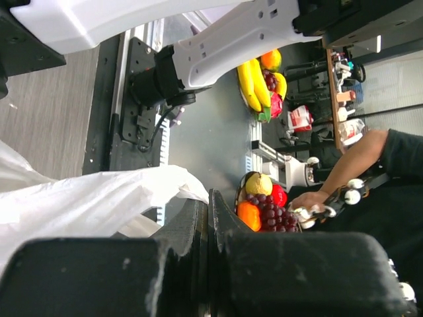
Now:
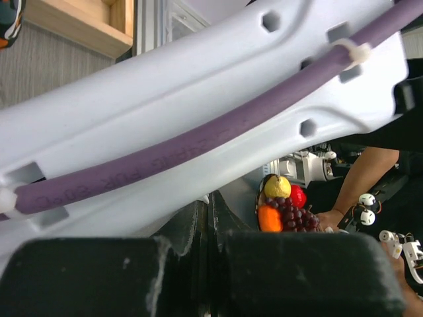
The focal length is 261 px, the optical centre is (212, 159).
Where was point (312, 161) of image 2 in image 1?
[294, 166]
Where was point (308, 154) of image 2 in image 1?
[291, 159]
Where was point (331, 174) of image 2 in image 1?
[312, 180]
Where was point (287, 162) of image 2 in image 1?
[270, 163]
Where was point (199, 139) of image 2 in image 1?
out of view
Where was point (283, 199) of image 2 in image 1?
[264, 196]
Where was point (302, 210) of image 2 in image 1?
[282, 208]
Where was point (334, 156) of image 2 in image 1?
[316, 161]
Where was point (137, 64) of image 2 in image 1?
moved
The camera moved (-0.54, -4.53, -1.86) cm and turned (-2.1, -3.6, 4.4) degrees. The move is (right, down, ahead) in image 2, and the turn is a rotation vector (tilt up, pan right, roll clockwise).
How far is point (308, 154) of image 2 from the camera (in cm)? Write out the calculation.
Same point in image 1: (291, 159)
Lens distortion: small
Without the rotation = (291, 159) rotated by (2.1, 3.6, -4.4) degrees = (309, 142)
Parallax in y = 142 - 154 = -12 px
Pixels from centre = 142 - 159 = -17 px
Depth = (focal length * move down - pixels from centre * move ahead) / parallax = (261 * (-4.53) - (-17) * (-1.86)) / (-12) = (-1182.33 - 31.62) / (-12) = -1213.95 / (-12) = 101.2 cm
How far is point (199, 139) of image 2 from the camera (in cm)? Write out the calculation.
Same point in image 1: out of view, so can't triangulate
Depth ≈ 6.8 cm
